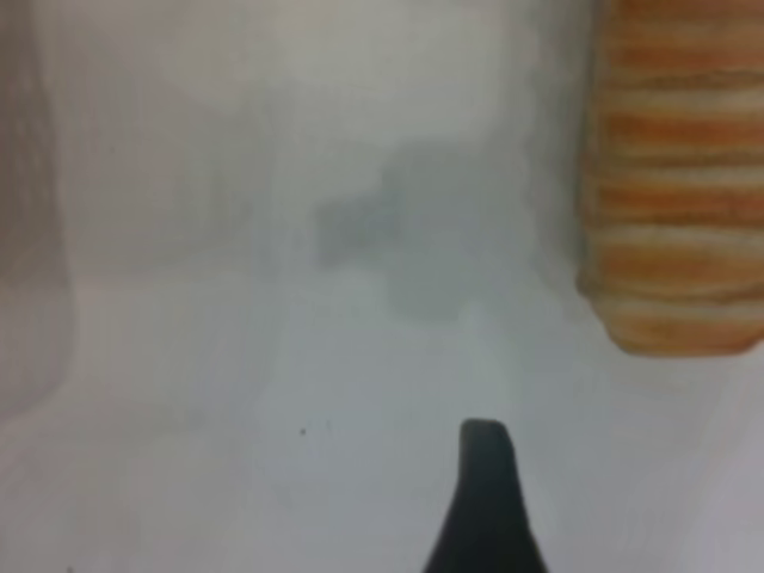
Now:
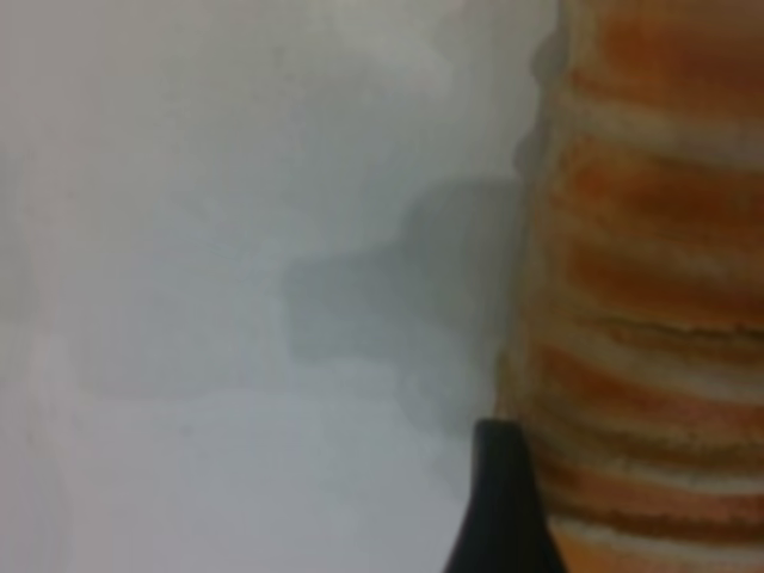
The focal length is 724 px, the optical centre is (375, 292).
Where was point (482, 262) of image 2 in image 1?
[565, 111]
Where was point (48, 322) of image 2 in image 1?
[281, 170]
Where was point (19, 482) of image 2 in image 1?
[245, 301]
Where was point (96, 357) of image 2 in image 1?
[309, 196]
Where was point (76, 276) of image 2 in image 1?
[303, 134]
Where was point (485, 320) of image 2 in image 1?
[567, 154]
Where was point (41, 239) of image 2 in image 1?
[284, 108]
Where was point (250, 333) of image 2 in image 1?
[412, 173]
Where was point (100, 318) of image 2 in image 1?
[315, 165]
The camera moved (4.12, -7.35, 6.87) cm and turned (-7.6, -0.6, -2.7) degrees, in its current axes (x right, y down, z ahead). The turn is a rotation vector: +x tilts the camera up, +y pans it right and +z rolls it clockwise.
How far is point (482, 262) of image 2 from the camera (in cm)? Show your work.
In image 1: (565, 111)
Lens distortion: small
With the camera's turn undone = (565, 111) rotated by (7.6, 0.6, 2.7) degrees = (593, 14)
Disparity in y = 14 - 262 = -248 px
Pixels from centre = 14 - 292 = -278 px
Depth = (focal length * move down - pixels from centre * move ahead) / disparity = (724 * (-7.35) - (-278) * 6.87) / (-248) = (-5321.4 - (-1909.86)) / (-248) = -3411.54 / (-248) = 13.8 cm
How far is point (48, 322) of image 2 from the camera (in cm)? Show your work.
In image 1: (281, 170)
Lens distortion: small
With the camera's turn undone = (281, 170) rotated by (7.6, 0.6, 2.7) degrees = (294, 64)
Disparity in y = 64 - 322 = -258 px
Pixels from centre = 64 - 292 = -228 px
Depth = (focal length * move down - pixels from centre * move ahead) / disparity = (724 * (-7.35) - (-228) * 6.87) / (-258) = (-5321.4 - (-1566.36)) / (-258) = -3755.04 / (-258) = 14.6 cm
